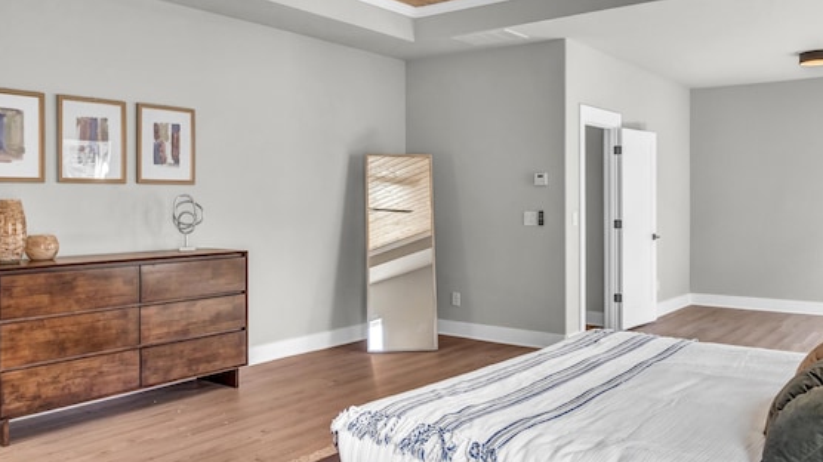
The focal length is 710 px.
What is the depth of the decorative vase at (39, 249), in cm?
382.8
